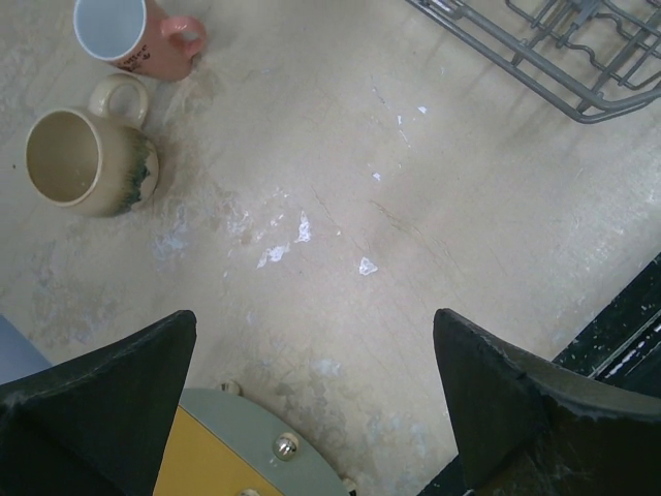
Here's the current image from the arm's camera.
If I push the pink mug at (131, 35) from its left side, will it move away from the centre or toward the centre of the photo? toward the centre
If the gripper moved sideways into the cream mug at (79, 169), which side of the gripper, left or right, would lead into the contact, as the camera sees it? left
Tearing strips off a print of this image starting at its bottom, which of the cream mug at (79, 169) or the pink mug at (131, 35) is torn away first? the cream mug
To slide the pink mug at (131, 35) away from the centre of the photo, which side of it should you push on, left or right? right
